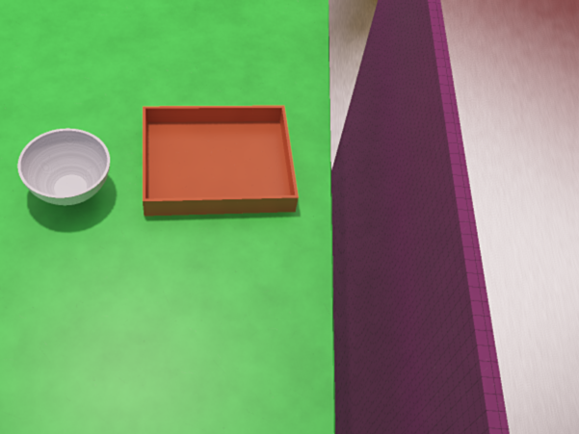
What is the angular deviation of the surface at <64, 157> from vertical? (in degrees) 40 degrees.
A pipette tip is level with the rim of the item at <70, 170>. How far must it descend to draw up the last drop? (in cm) 6.0 cm.
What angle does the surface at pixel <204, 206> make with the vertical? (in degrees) 0 degrees.
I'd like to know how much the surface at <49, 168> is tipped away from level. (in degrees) 47 degrees.
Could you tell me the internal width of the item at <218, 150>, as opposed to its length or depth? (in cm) 17.9 cm.
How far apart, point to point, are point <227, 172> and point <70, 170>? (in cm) 24.0 cm.
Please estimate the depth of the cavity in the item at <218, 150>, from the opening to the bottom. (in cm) 3.3 cm.
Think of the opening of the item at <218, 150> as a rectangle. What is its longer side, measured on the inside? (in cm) 22.0 cm.
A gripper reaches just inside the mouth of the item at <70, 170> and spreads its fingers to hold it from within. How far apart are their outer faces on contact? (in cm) 12.1 cm.
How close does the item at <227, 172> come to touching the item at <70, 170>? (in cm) 4.9 cm.
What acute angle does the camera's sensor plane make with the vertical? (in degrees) 54 degrees.
